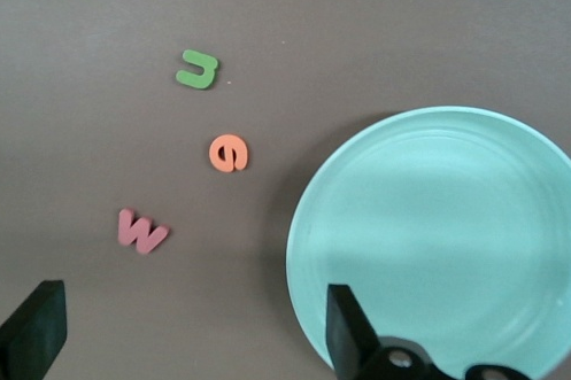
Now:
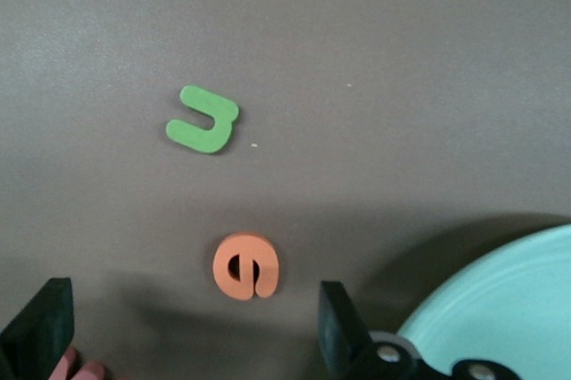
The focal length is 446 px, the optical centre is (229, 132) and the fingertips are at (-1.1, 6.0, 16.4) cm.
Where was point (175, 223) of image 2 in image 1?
[185, 131]
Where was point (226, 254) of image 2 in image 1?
[216, 146]
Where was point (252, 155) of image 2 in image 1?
[228, 88]
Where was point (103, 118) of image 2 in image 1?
[138, 73]
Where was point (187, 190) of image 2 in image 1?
[191, 111]
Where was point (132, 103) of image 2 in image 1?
[154, 63]
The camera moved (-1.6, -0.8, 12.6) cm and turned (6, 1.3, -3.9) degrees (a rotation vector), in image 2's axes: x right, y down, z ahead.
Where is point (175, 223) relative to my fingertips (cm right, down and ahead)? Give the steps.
Same point in image 1: (185, 131)
Lens distortion: small
Corrected for the turn = (185, 131) rotated by (-6, -1.3, 3.9) degrees = (173, 175)
Parallax in y = 175 − 223 = -48 px
Pixels from centre = 175 − 132 = 43 px
Depth = (focal length × move down − pixels from centre × move ahead) / parallax = (446 × (-0.8) − 43 × 12.6) / (-48) = (-356.8 − 541.8) / (-48) = -898.6 / (-48) = 18.7 cm
Right of the camera = (x − centre x) × depth / focal length = (175 − 229) × 18.7 / 446 = -2.3 cm
Down from the camera = (y − centre y) × depth / focal length = (223 − 132) × 18.7 / 446 = 3.8 cm
From the fingertips = (right, down, depth) − fingertips = (-2.3, 3.8, 18.7) − (-1.1, 6.0, 16.4) = (-1.2, -2.2, 2.3) cm
Would the fingertips close on that exact spot? no
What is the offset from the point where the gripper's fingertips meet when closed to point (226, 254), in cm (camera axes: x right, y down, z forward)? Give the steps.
Same point in image 1: (216, 146)
Lens distortion: small
Corrected for the turn = (216, 146) rotated by (-6, -1.3, 3.9) degrees = (203, 192)
Parallax in y = 192 − 254 = -62 px
Pixels from centre = 192 − 132 = 60 px
Depth = (focal length × move down − pixels from centre × move ahead) / parallax = (446 × (-0.8) − 60 × 12.6) / (-62) = (-356.8 − 756) / (-62) = -1112.8 / (-62) = 17.9 cm
Right of the camera = (x − centre x) × depth / focal length = (226 − 229) × 17.9 / 446 = -0.1 cm
Down from the camera = (y − centre y) × depth / focal length = (254 − 132) × 17.9 / 446 = 4.9 cm
From the fingertips = (right, down, depth) − fingertips = (-0.1, 4.9, 17.9) − (-1.1, 6.0, 16.4) = (1.0, -1.1, 1.5) cm
Would the fingertips close on that exact spot? no
